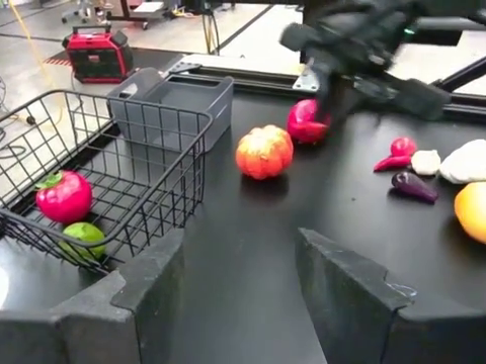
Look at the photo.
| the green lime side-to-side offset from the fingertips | left by 16 cm |
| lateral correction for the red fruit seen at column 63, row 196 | left |
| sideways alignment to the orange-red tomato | right by 6 cm |
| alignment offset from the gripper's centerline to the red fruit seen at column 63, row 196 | left by 20 cm, down by 10 cm |
